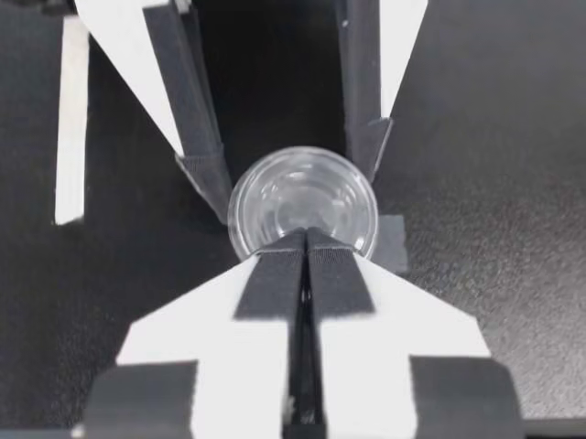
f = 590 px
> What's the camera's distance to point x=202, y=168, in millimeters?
approximately 160 millimeters
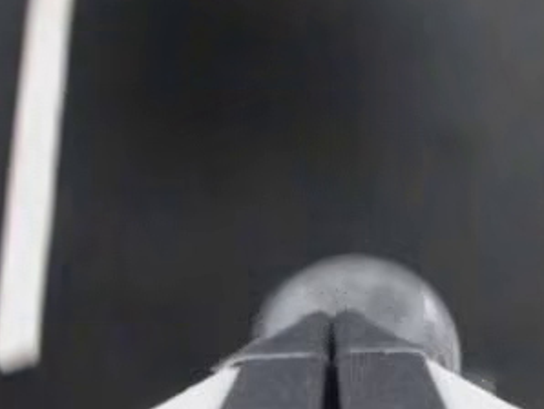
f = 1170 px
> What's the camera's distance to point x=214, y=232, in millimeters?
approximately 286 millimeters
